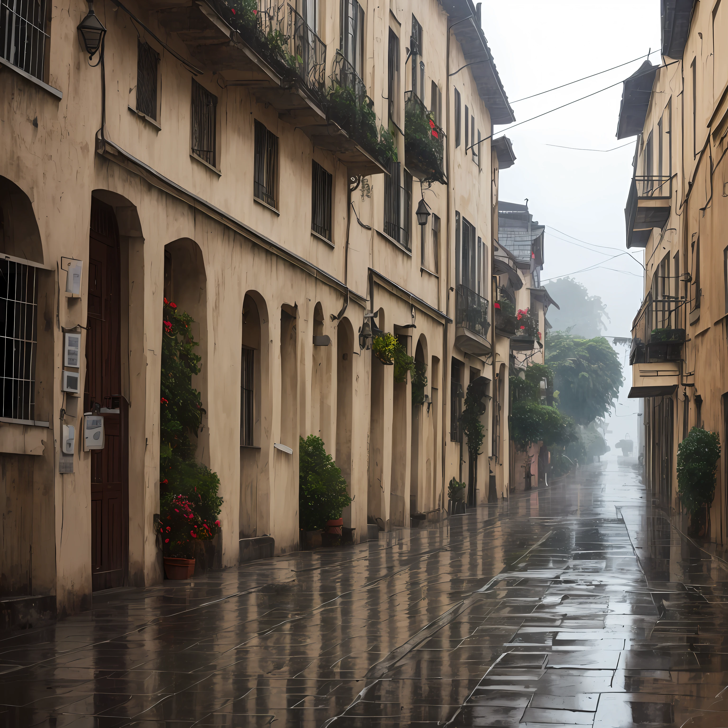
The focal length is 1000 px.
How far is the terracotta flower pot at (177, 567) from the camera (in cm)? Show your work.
Opposite edges: (164, 568), (194, 568)
Physical span ≈ 36.3 cm
Apparent span = 194 − 164 = 30 px
Depth = focal length × physical span ÷ apparent span = 1000 × 36.3 ÷ 30 = 1210.0 cm
